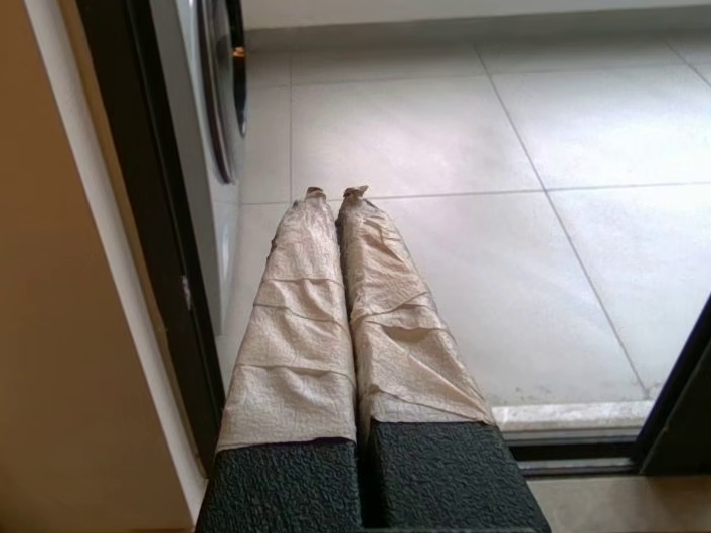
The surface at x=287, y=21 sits 81.1 in from the camera.
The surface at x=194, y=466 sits 29.3 in from the camera.
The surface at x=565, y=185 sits 62.7 in from the camera.
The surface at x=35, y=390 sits 20.2 in from the camera.
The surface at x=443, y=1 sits 82.1 in from the camera.
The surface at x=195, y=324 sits 25.9 in from the camera.
